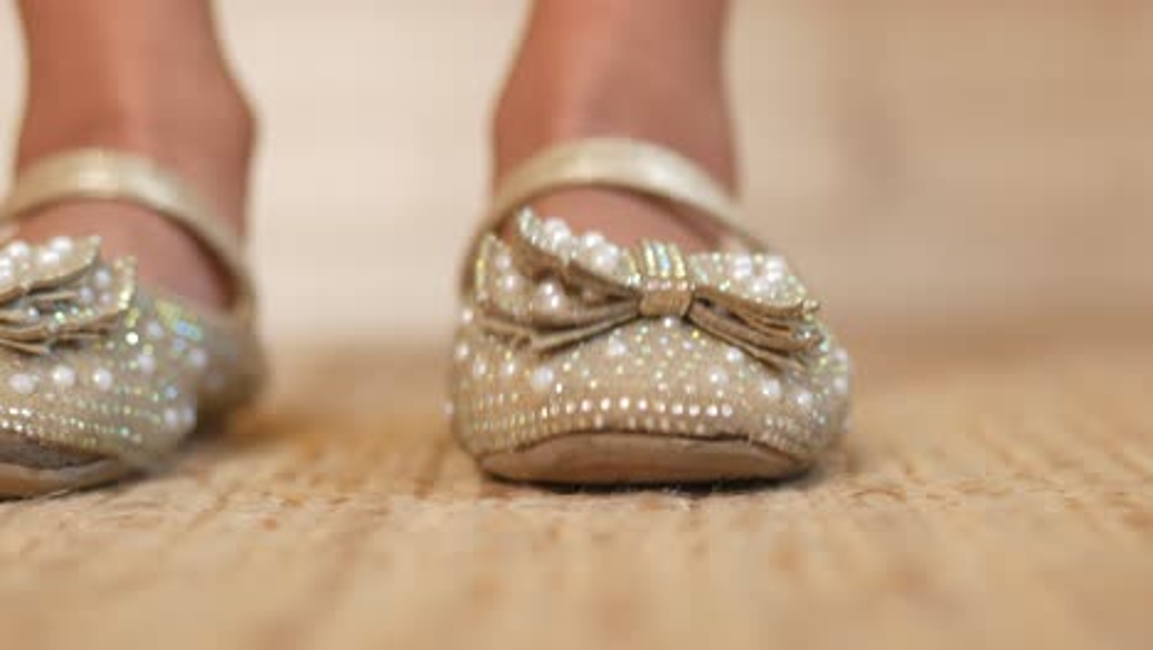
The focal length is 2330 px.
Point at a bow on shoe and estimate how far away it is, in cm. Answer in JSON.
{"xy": [639, 286], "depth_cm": 39.7}
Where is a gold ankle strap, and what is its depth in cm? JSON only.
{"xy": [619, 176], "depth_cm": 43.7}
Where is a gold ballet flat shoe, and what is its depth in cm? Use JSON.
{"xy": [639, 341], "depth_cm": 39.6}
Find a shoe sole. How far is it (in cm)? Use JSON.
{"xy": [641, 461], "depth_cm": 39.0}
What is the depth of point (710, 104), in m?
0.472
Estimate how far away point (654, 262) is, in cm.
40.2
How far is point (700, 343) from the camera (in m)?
0.397
